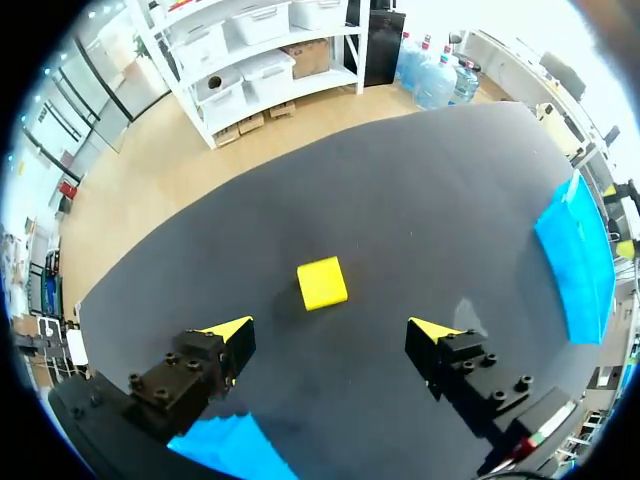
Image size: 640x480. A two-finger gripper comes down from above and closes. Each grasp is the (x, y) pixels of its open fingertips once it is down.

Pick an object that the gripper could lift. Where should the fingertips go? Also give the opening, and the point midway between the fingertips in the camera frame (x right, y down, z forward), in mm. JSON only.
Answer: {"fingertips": [[292, 293], [355, 277]], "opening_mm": 53, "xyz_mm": [-5, 33, 166]}

